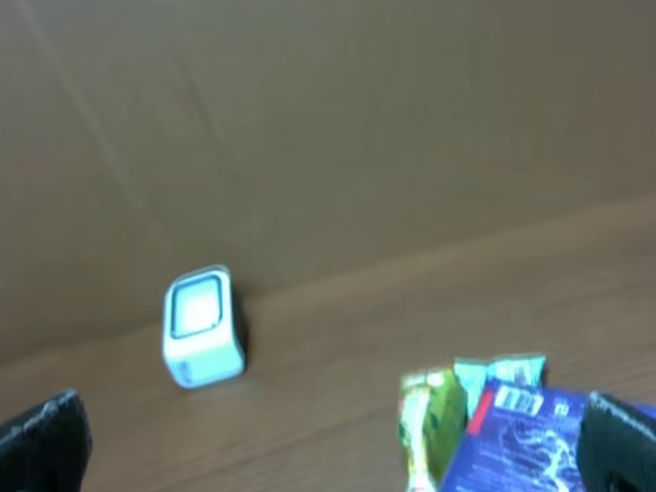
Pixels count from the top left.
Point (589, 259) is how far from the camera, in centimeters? 60.0 cm
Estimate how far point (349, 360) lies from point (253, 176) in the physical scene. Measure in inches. 10.7 in
